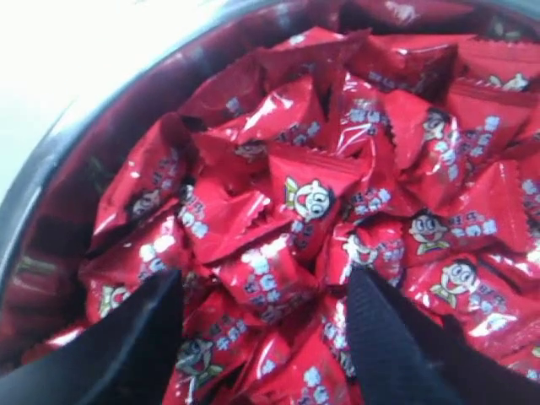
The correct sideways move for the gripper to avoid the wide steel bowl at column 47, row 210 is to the right.
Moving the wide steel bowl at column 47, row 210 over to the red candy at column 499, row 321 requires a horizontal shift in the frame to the right.
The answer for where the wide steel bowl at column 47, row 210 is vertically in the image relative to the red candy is up.
